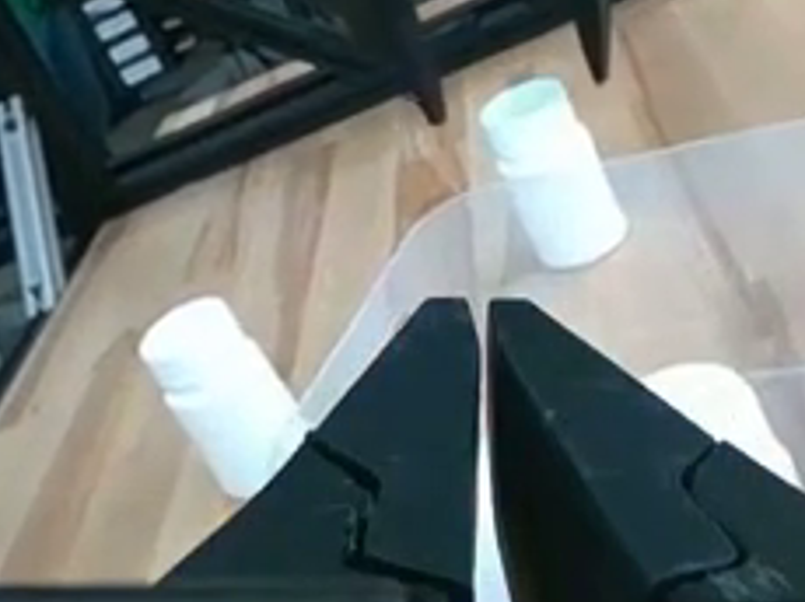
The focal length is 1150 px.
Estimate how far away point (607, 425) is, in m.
0.078
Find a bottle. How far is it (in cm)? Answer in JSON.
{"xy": [232, 400], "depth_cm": 41.7}
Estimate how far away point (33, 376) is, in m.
0.630
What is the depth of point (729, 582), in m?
0.058
